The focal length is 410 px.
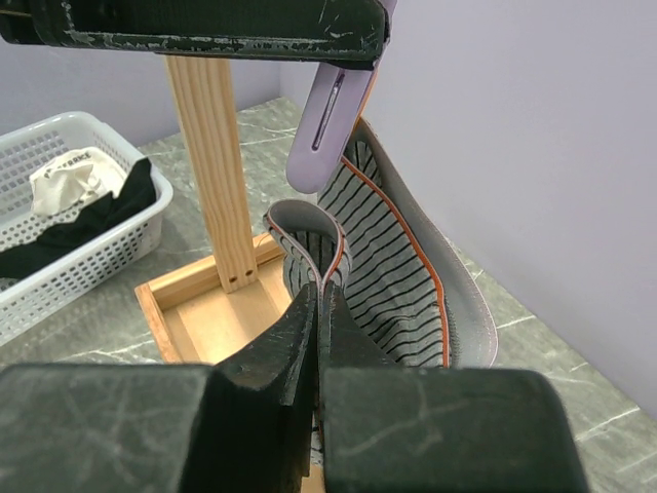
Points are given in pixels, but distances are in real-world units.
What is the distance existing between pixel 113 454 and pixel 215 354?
1.574 feet

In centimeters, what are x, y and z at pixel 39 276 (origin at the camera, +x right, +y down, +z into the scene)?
(-31.0, 3.4, 41.7)

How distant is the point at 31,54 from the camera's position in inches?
21.54

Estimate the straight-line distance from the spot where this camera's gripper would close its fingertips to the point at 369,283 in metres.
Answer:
0.061

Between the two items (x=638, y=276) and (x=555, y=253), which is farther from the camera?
(x=555, y=253)

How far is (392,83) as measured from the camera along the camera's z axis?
58.0 centimetres

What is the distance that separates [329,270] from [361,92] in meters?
0.063

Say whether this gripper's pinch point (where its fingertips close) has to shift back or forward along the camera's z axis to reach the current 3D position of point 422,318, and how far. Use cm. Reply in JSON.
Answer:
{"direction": "forward", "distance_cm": 4.2}

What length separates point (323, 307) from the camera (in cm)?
11.9

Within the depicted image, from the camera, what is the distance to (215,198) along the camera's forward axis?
405 mm

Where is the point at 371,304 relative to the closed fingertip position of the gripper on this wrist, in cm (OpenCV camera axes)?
(2.3, 1.2, 5.8)

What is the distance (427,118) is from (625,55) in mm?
246

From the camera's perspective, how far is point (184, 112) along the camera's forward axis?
0.325 metres

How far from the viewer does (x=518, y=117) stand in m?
0.444

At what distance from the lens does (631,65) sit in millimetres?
340

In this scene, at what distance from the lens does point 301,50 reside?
0.112 meters

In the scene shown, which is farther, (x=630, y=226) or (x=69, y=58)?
(x=69, y=58)

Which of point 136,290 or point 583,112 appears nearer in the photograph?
point 583,112

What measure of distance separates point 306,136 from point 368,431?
10.7 centimetres

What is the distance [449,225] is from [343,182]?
0.446m

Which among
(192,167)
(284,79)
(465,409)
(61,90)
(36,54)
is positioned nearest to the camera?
(465,409)

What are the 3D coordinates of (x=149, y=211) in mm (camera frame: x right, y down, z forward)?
(-223, -40, 479)

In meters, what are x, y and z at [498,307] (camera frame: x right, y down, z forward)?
(0.221, 0.086, 0.548)

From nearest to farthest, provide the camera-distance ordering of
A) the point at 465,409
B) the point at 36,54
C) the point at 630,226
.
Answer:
1. the point at 465,409
2. the point at 630,226
3. the point at 36,54

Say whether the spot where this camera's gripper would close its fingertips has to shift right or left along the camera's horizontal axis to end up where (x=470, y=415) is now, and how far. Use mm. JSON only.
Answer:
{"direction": "right", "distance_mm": 16}

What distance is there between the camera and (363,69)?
0.117m

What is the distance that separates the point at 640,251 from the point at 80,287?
63.1 centimetres
